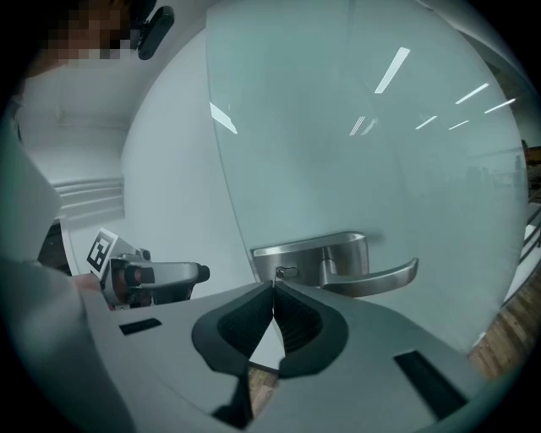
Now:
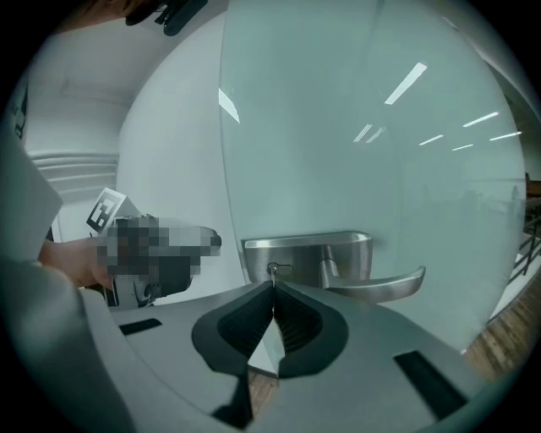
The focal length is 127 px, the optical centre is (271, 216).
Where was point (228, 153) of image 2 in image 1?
[228, 169]
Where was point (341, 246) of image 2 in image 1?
[340, 246]
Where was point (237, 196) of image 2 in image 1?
[241, 208]
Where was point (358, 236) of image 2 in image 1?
[355, 235]
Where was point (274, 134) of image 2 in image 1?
[269, 147]
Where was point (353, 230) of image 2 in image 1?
[351, 230]
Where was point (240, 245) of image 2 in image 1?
[249, 254]
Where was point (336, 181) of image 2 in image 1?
[332, 185]
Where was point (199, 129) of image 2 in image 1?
[199, 148]
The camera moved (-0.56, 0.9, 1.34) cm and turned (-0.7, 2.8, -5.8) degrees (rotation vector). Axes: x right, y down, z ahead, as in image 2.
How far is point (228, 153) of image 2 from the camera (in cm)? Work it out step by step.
Same point in image 1: (228, 169)
Lens distortion: small
Corrected for the turn = (228, 169) rotated by (0.7, -2.8, 5.8) degrees = (226, 162)
Shift in y = 162 - 153 = 9 px, too small to triangulate
Depth ≈ 17.6 cm
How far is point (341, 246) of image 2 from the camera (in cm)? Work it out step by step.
Same point in image 1: (340, 246)
Lens distortion: too large to triangulate
Depth ≈ 14.6 cm
